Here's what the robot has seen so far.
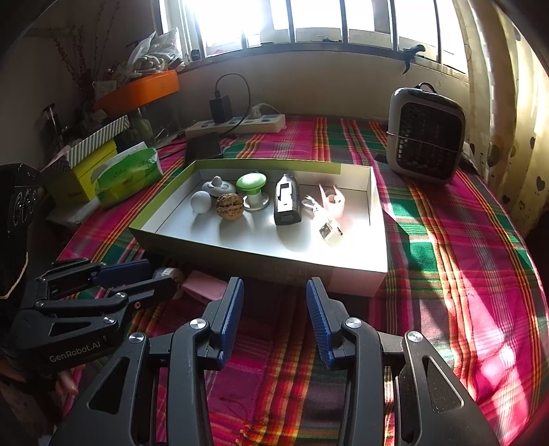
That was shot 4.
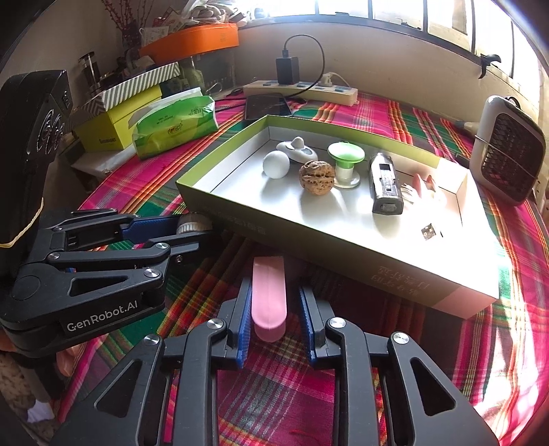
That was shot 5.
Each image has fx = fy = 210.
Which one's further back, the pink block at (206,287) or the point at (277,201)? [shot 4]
point at (277,201)
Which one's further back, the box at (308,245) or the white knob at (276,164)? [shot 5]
white knob
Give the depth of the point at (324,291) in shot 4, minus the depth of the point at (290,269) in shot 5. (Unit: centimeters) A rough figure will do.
-3
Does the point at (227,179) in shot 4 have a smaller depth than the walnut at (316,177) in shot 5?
No
